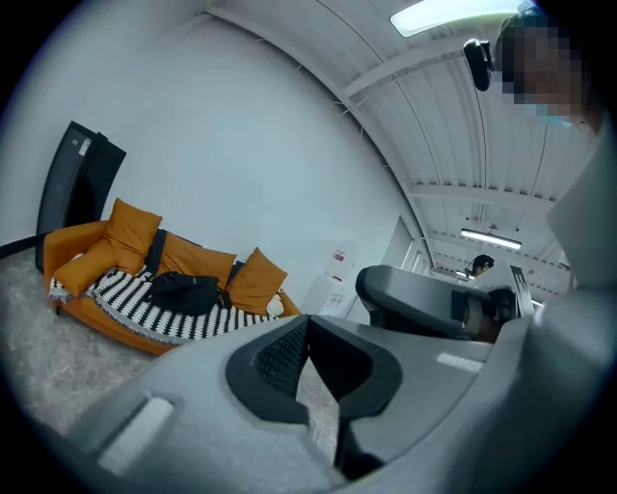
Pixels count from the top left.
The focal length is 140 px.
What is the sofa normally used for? Sitting or lounging
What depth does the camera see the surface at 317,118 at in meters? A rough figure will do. The z-distance from the camera to the surface at 317,118 is 1.3 m.
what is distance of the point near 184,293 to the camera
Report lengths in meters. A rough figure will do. The point near 184,293 is at a depth of 0.7 m.
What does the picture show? A fisheye view over a grey and black gripper shows a room with a cushioned orange sofa against a white wall, a tall black object beside it, and a person with a blurred face at the upper right.
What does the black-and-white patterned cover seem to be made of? It seems to be made of woven fabric.
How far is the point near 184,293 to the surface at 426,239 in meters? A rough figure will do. The point near 184,293 and the surface at 426,239 sit about 5.1 m from each other.
